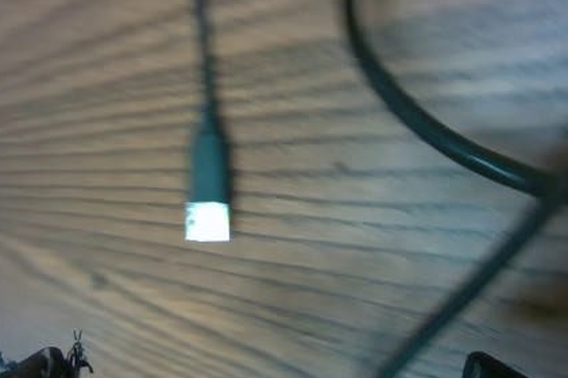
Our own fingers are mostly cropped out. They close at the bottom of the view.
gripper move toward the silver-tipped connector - 24 mm left; 7 mm up; 67 mm forward.
